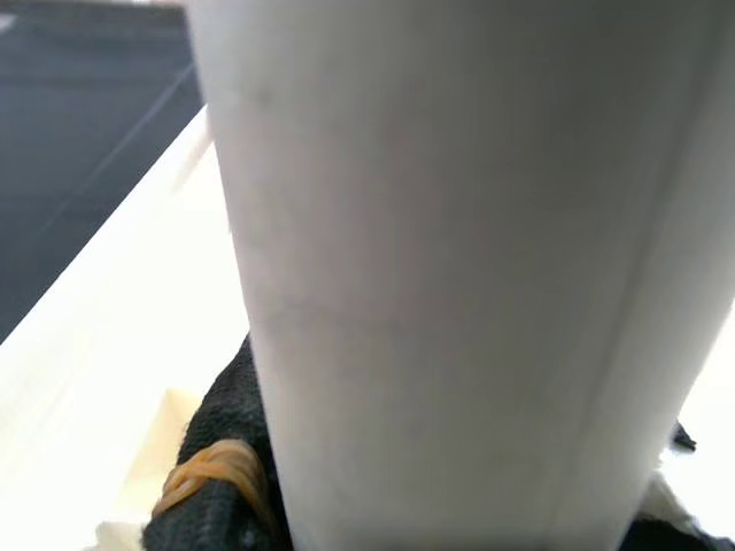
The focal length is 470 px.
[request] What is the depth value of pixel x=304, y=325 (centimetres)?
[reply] 5.2 centimetres.
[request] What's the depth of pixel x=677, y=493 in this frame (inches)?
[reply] 2.6 inches.
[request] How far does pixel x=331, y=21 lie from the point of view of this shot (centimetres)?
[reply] 3.8 centimetres.
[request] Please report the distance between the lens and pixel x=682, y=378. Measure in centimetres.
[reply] 5.5 centimetres.
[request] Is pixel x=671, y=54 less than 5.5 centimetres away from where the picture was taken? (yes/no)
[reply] Yes.
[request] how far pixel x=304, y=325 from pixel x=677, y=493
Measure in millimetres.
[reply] 58 millimetres.
